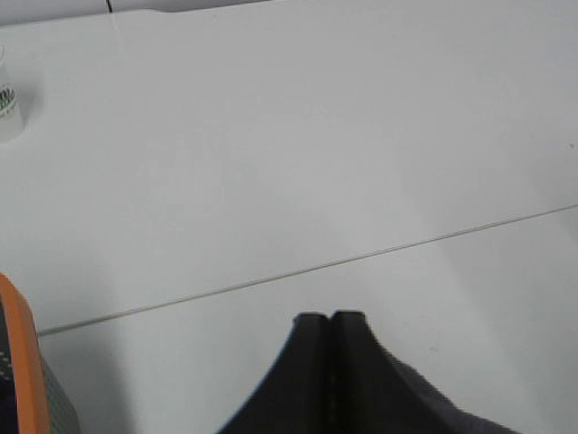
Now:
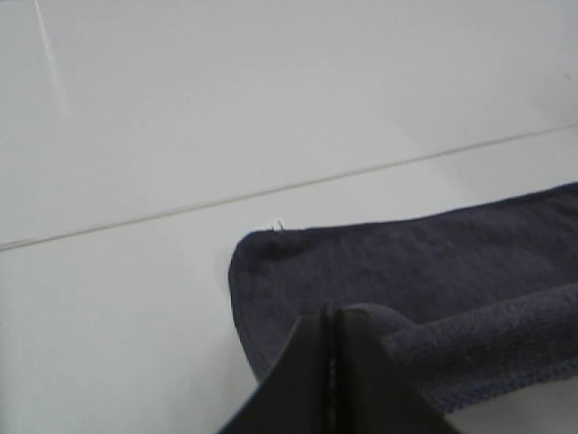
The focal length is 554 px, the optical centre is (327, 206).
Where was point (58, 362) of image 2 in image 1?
[168, 416]
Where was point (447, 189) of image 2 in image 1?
[444, 276]
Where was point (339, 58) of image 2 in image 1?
[375, 109]
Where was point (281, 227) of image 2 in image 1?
[315, 307]
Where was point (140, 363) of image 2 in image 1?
[219, 421]
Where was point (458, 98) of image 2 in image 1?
[469, 168]
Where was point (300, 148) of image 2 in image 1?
[334, 222]
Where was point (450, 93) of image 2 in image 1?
[464, 161]
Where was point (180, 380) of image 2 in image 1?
out of view
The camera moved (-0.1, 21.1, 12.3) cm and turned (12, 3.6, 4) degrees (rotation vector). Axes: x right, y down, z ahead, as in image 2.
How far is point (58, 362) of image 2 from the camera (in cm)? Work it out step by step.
In image 1: (168, 416)
Lens distortion: small
With the camera's turn undone = (168, 416) rotated by (-12, -3.6, -4) degrees = (130, 583)
Parallax in y = 583 - 362 = 221 px
Pixels from centre = 583 - 206 = 377 px
Depth = (focal length * move down - pixels from centre * move ahead) / parallax = (554 * 21.1 - 377 * 12.3) / 221 = (11689.4 - 4637.1) / 221 = 7052.3 / 221 = 31.9 cm
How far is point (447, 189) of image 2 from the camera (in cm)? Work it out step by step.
In image 1: (444, 276)
Lens distortion: small
With the camera's turn undone = (444, 276) rotated by (-12, -3.6, -4) degrees = (422, 390)
Parallax in y = 390 - 189 = 201 px
Pixels from centre = 390 - 206 = 184 px
Depth = (focal length * move down - pixels from centre * move ahead) / parallax = (554 * 21.1 - 184 * 12.3) / 201 = (11689.4 - 2263.2) / 201 = 9426.2 / 201 = 46.9 cm
